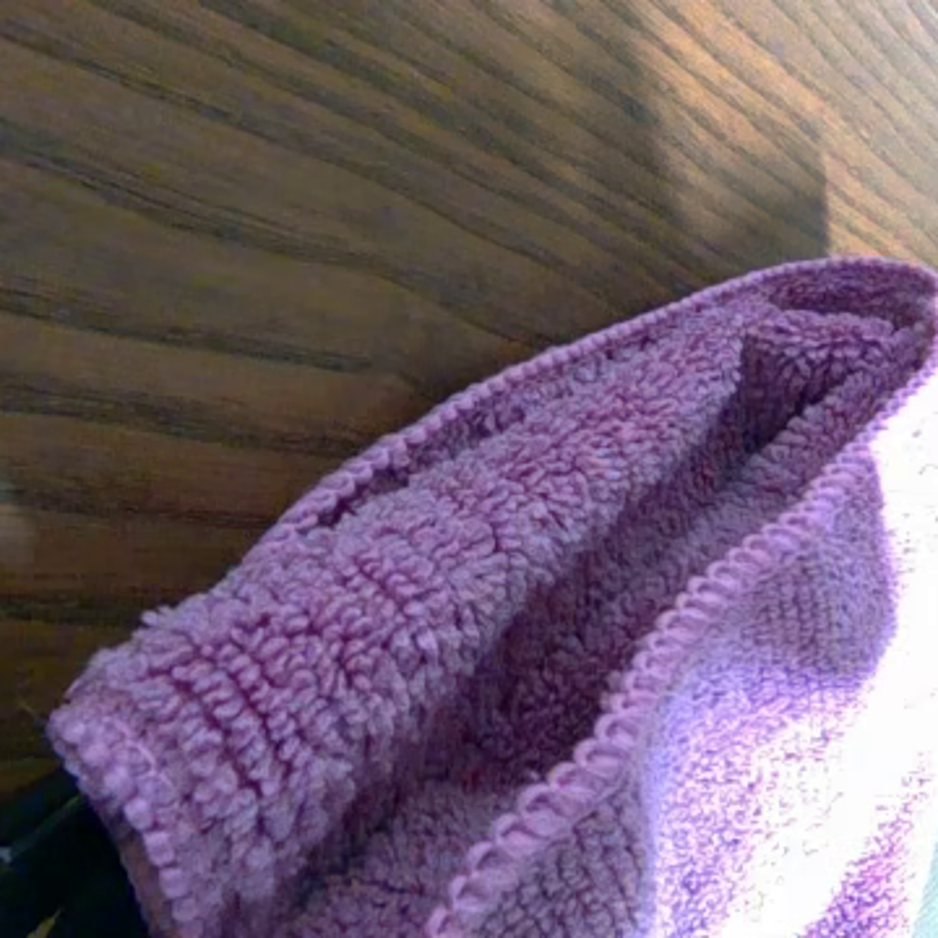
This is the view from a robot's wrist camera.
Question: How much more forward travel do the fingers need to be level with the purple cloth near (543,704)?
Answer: 0.006 meters

